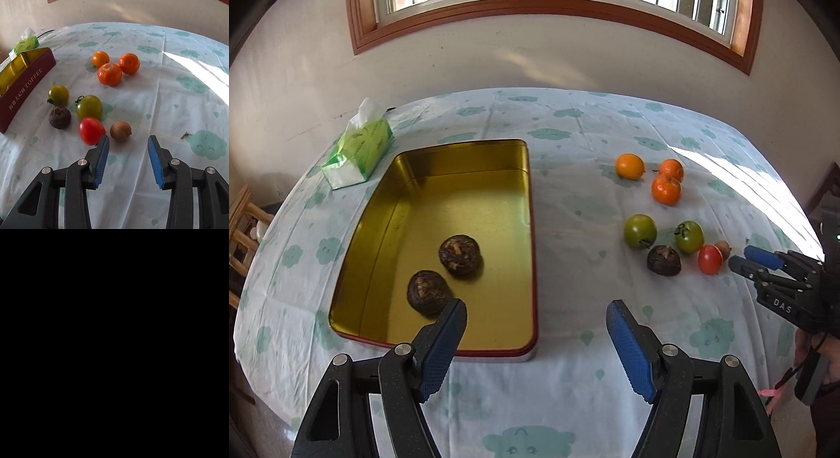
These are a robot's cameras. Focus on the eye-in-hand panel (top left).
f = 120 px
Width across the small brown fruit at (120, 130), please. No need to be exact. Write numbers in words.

Twenty-four millimetres.

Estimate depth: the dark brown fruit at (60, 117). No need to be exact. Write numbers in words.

One hundred fifty-three millimetres.

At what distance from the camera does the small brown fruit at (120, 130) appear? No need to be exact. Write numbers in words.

One hundred forty millimetres.

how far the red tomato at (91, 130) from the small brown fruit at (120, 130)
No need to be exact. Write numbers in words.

Thirty-three millimetres.

